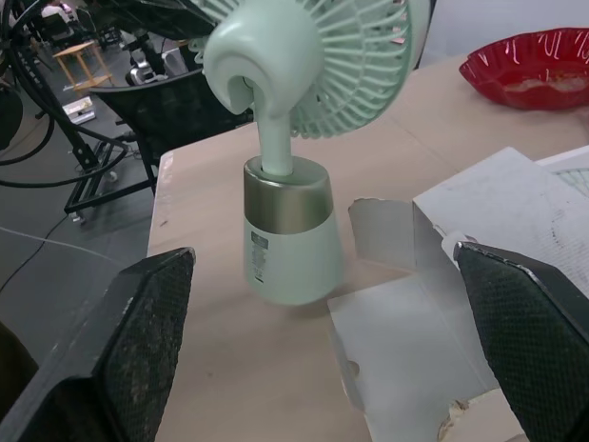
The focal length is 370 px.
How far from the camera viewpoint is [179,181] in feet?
1.94

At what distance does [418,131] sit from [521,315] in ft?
1.61

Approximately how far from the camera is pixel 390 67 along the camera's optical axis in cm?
19.1

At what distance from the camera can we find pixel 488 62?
585 millimetres

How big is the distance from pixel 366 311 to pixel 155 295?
0.26m

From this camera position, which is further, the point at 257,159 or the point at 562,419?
the point at 257,159

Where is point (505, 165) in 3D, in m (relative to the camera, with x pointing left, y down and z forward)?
(-0.149, -0.039, 0.260)

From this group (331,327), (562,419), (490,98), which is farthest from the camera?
(490,98)

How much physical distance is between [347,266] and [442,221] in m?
0.12

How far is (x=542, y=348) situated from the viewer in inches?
2.60

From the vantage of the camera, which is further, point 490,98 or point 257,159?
point 490,98

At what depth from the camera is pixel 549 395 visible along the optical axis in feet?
0.21

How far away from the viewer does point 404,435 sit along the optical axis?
0.23 metres

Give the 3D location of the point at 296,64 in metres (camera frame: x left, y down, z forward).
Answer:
(-0.001, -0.077, 0.183)

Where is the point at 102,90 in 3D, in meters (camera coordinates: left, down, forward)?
(0.561, -0.379, 1.079)

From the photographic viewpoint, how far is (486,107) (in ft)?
1.75

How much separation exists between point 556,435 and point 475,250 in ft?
0.13

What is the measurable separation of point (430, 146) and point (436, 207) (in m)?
0.25

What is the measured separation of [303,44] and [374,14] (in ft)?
0.12

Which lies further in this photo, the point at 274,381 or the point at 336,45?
the point at 274,381

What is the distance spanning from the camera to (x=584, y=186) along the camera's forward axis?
247 mm

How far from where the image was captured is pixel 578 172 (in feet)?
0.85

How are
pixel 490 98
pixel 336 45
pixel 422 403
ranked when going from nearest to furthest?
pixel 336 45 → pixel 422 403 → pixel 490 98
